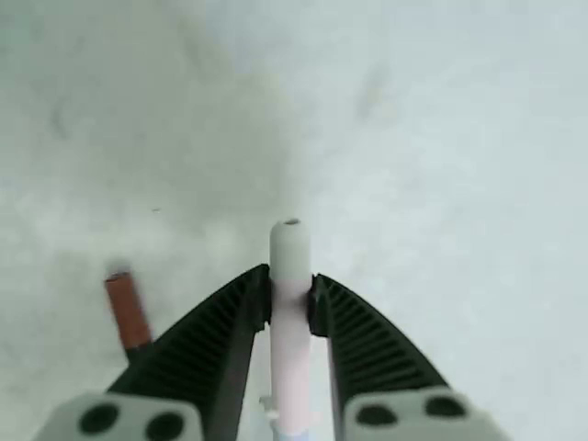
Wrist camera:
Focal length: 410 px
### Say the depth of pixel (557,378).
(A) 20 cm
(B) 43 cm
A

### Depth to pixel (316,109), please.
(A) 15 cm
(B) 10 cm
A

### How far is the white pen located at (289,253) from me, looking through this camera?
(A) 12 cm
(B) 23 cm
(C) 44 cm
A

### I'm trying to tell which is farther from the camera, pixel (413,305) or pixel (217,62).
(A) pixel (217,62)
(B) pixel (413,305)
B

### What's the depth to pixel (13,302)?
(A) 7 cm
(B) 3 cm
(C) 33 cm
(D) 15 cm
D

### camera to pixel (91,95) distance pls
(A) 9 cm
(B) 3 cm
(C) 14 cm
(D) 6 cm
C

